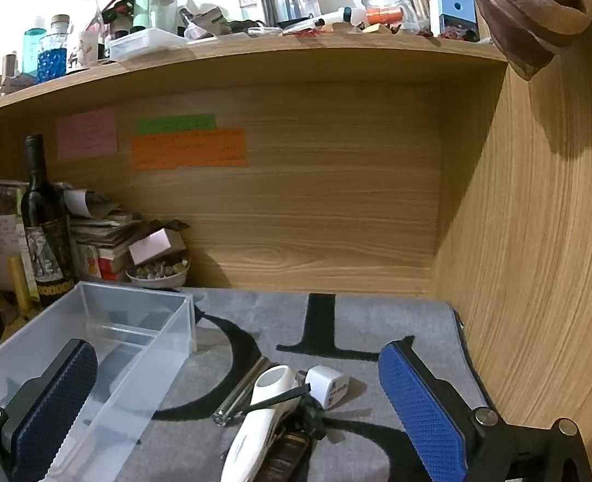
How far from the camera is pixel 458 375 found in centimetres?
34.2

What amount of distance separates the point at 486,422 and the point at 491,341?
12.41 inches

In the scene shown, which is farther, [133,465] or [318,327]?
[318,327]

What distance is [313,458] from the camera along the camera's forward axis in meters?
0.248

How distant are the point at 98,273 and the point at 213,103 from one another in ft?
1.113

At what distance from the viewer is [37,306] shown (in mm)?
449

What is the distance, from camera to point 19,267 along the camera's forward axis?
42.7 centimetres

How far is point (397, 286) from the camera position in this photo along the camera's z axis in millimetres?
577

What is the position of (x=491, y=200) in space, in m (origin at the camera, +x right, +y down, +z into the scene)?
(0.230, -0.047, 0.343)

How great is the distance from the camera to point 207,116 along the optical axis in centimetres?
51.5

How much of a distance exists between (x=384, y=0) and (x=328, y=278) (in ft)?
1.462

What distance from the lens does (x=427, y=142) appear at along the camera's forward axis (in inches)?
19.83

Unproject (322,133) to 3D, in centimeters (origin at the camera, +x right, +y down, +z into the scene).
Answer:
(4.5, -16.8, 51.5)

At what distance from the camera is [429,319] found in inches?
17.19

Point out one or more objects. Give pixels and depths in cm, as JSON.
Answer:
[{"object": "white charger cube", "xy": [330, 386], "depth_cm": 29.9}, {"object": "thin black stick", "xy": [281, 397], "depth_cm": 26.2}, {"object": "grey lettered mat", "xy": [382, 326], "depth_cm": 44.9}]

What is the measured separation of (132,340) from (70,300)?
0.097 meters

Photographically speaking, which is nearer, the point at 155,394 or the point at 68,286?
the point at 155,394

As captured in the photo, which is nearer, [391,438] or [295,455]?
[295,455]
